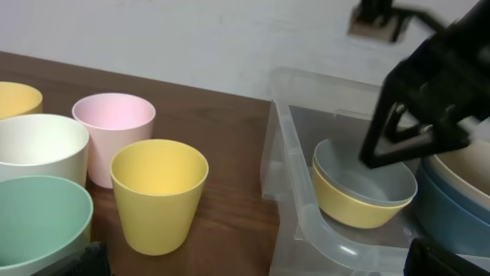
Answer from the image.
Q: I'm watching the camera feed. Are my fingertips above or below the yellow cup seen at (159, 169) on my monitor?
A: below
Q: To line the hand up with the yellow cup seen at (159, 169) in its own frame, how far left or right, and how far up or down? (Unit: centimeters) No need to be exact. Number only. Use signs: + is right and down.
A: (-9, 8)
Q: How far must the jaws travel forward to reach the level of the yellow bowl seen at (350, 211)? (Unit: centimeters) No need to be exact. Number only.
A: 19
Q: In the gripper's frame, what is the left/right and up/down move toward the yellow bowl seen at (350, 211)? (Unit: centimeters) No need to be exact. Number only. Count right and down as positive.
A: (10, 13)
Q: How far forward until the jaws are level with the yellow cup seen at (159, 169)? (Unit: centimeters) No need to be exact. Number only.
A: 18
